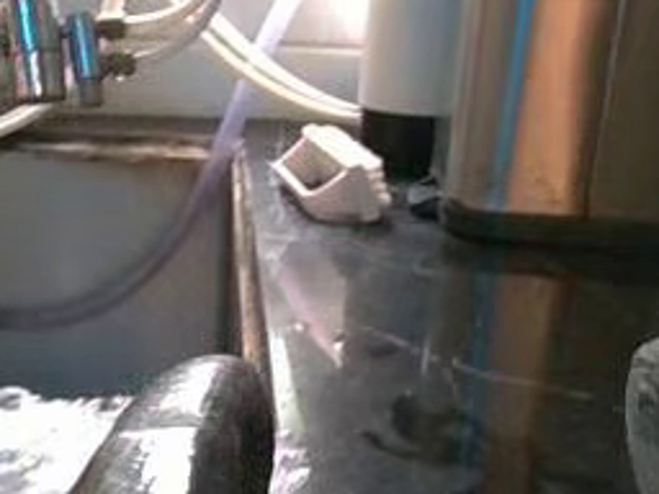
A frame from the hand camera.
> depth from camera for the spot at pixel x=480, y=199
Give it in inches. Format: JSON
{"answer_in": 16.6}
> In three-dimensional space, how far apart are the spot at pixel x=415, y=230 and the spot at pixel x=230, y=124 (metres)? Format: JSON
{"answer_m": 0.175}
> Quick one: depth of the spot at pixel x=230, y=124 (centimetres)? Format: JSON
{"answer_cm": 57.0}
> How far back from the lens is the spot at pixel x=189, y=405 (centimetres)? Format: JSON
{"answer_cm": 8.2}
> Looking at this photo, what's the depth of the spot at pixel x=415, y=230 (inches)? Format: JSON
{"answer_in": 17.0}
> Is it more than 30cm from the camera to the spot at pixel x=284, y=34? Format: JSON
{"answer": true}
